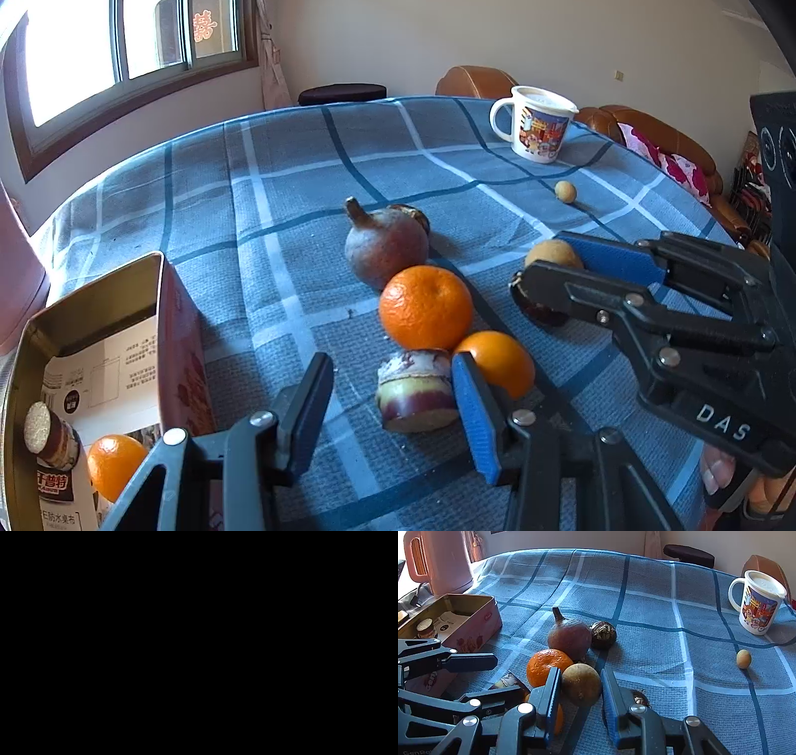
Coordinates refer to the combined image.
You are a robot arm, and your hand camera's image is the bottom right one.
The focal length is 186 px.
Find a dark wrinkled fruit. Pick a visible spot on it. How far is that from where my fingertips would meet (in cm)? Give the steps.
Where the fingertips would meet: pixel (580, 675), depth ≈ 12.9 cm
Dark wrinkled fruit: pixel (603, 631), depth ≈ 22.4 cm
Forward = object depth - fingertip depth = 22.4 - 12.9 = 9.5 cm
Right of the fingertips ≈ 2.8 cm
Down from the fingertips ≈ -2.9 cm
Total distance = √(forward² + right² + down²) = √(9.5² + 2.8² + (-2.9)²) = 10.3 cm
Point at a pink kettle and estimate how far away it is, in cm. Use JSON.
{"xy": [441, 552], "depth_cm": 35.3}
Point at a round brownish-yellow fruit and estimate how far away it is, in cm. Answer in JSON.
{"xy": [581, 683], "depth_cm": 10.7}
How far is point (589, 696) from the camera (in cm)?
10.5
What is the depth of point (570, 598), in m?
0.33
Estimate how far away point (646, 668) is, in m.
0.20
